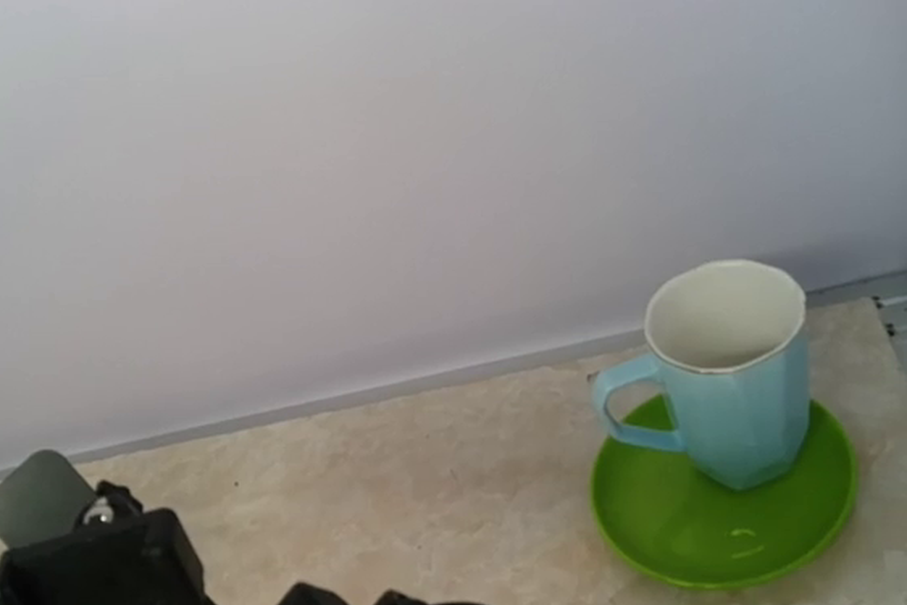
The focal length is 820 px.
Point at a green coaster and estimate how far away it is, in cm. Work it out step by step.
Position in the image: (698, 533)
Edge pixels: (601, 526), (855, 480)
Size in the image = √((855 − 601)² + (526 − 480)²) = 258 px
Real size ≈ 14.3 cm
Depth = focal length × real size ÷ size in the image = 820 × 14.3 ÷ 258 = 45.4 cm
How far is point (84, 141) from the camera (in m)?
0.546
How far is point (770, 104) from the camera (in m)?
0.467
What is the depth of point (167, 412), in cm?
73.3
